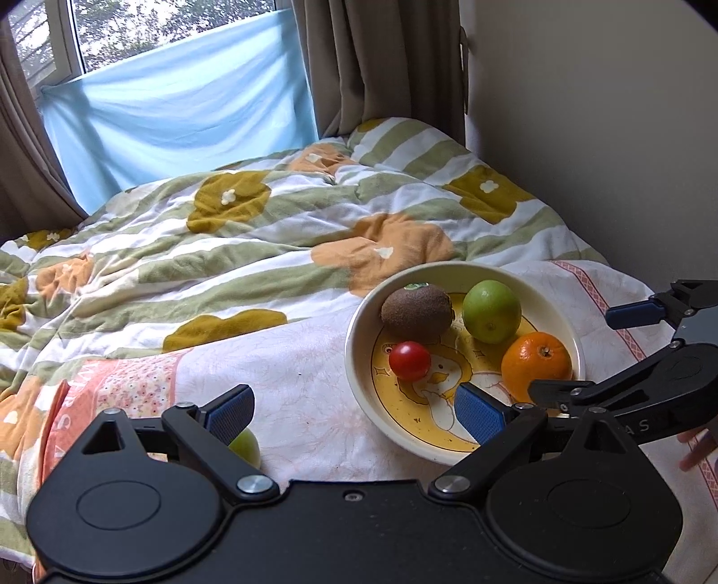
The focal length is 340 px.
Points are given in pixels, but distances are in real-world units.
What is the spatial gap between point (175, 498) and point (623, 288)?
1.422ft

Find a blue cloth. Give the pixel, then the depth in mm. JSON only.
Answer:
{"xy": [180, 112], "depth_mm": 1052}

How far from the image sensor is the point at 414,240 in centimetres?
66.1

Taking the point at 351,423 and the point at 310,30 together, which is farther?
the point at 310,30

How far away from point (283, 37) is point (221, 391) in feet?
4.40

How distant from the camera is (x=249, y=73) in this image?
40.88 inches

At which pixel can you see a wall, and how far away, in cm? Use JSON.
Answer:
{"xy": [606, 135], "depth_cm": 58.8}

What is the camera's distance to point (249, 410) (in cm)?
13.8

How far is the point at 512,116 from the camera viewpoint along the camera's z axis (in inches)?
36.14

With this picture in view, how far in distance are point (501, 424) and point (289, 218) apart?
71.8 cm

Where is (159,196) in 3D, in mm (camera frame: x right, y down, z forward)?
(-628, -373, 901)

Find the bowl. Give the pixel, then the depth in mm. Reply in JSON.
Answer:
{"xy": [359, 360], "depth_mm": 263}

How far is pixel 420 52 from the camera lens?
963mm

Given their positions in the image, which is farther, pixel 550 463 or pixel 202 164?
pixel 202 164

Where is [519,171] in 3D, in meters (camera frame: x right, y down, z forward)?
(0.585, -0.496, 1.006)

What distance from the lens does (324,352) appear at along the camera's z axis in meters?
0.30

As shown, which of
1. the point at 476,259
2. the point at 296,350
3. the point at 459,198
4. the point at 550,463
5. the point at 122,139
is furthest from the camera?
the point at 122,139

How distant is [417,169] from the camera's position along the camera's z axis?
3.010 feet

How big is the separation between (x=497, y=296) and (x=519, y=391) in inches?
3.12

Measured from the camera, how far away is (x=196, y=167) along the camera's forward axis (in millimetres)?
1221
